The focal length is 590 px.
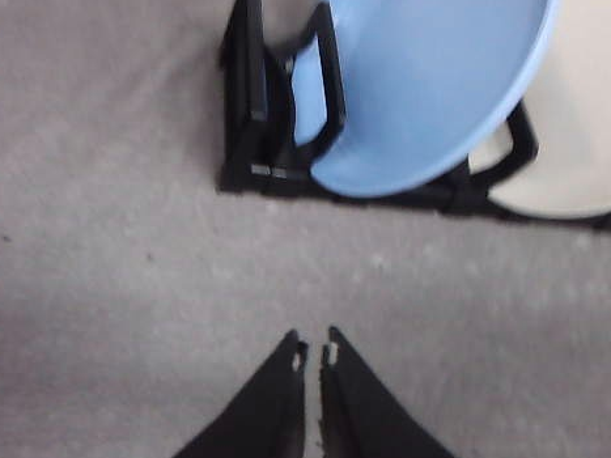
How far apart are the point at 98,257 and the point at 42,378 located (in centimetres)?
6.9

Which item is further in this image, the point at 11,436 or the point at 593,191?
the point at 593,191

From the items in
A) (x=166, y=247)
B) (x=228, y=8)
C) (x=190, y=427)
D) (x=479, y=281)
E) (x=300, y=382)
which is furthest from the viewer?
(x=228, y=8)

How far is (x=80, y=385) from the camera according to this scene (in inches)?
11.72

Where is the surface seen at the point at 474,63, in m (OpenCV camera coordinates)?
(0.093, -0.091, 0.322)

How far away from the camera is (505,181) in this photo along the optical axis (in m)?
0.407

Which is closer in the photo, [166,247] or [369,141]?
[166,247]

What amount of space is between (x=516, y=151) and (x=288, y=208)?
158 millimetres

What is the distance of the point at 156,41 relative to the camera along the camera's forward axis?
421 millimetres

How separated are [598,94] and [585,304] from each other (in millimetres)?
151

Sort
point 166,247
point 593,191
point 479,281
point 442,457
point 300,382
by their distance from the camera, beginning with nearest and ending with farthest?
point 442,457
point 300,382
point 166,247
point 593,191
point 479,281

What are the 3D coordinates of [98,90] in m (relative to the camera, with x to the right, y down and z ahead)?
(-0.133, -0.089, 0.384)

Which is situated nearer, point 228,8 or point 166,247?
point 166,247

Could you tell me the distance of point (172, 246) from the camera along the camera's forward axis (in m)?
0.349

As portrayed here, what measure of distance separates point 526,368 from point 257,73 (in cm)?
25.4

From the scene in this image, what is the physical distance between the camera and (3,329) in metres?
0.298

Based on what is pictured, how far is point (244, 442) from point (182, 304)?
258 mm

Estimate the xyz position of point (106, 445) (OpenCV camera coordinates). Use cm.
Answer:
(-9.4, 10.2, 28.9)

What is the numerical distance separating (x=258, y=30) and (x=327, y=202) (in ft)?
0.397

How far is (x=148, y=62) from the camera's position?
0.409 metres

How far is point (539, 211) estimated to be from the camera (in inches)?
15.53

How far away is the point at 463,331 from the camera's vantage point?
388mm

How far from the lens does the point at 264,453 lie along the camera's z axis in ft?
0.267
